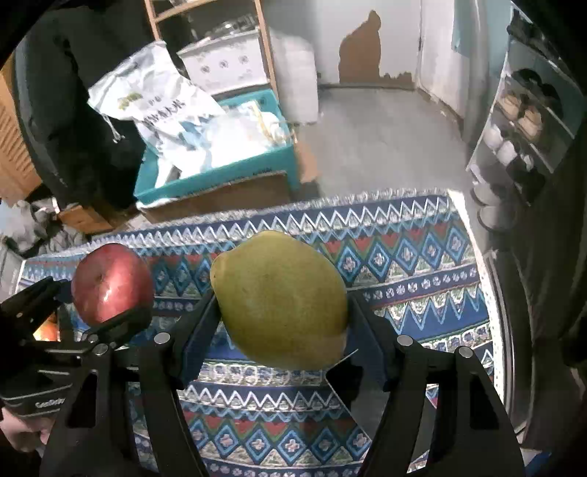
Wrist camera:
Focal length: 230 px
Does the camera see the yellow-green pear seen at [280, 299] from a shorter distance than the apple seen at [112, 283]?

Yep.

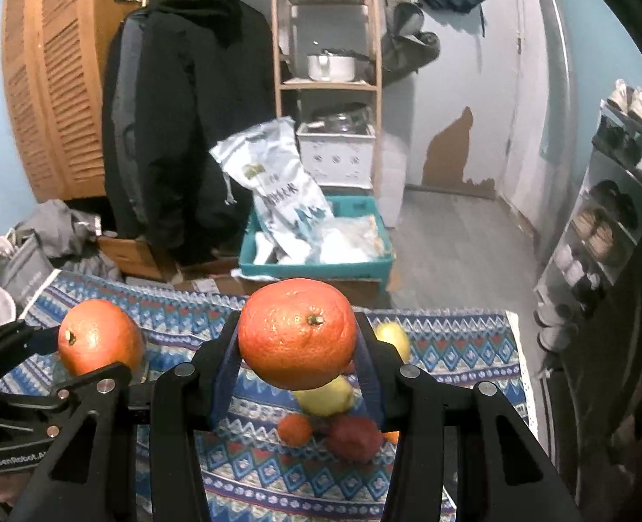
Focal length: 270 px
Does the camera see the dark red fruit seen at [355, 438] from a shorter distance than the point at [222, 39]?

Yep.

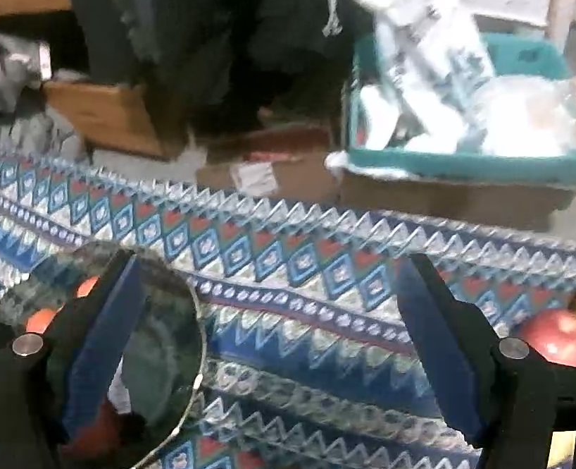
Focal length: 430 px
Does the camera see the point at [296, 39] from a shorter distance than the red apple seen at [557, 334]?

Nope.

